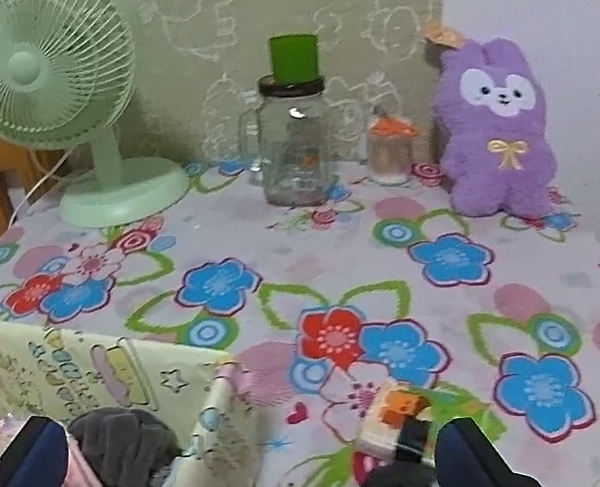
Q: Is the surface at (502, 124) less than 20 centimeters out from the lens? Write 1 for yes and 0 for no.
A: 0
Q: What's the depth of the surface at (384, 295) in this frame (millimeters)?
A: About 423 millimeters.
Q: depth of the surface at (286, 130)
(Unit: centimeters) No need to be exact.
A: Maybe 52 centimeters.
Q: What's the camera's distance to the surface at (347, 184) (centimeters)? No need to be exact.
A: 61 centimeters from the camera.
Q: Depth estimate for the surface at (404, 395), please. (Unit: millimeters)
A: The surface at (404, 395) sits about 292 millimeters away.
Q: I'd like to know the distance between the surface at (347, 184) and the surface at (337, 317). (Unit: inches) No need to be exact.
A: ~10 inches
